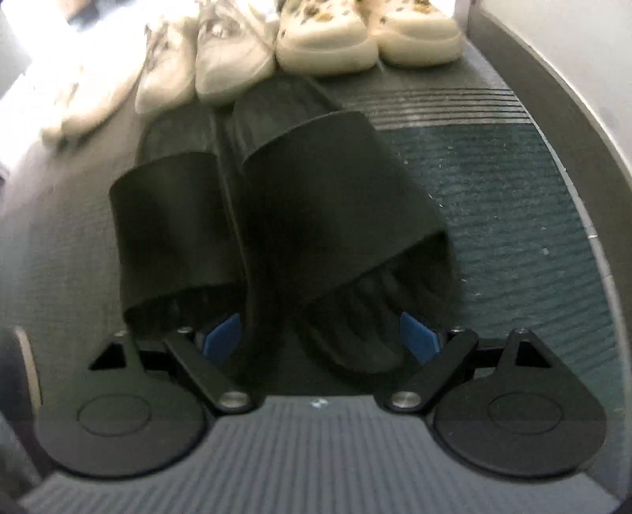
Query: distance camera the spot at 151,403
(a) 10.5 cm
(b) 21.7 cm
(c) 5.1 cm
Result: (c)
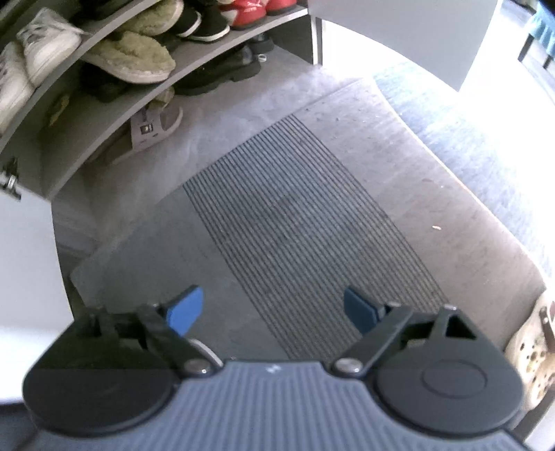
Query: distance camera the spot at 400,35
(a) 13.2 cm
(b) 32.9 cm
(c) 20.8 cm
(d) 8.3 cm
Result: (b)
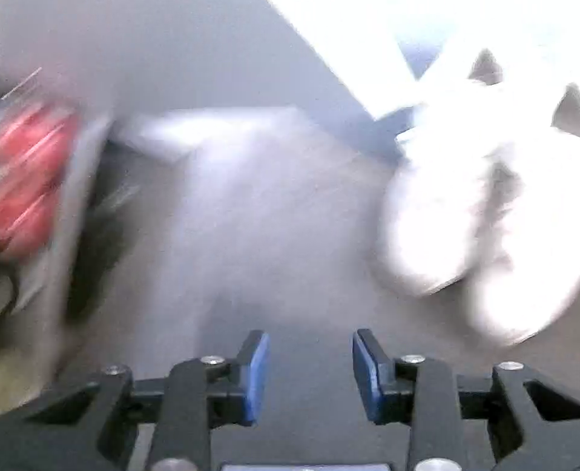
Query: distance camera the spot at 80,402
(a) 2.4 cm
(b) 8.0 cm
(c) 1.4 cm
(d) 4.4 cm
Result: (b)
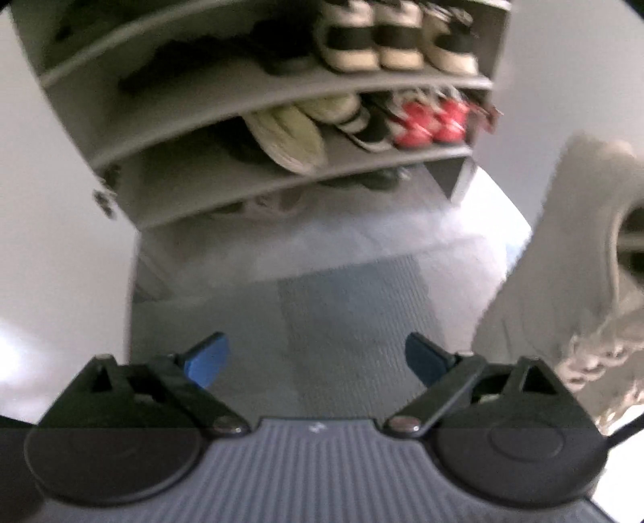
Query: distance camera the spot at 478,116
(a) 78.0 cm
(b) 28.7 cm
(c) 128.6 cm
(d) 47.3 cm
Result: (d)
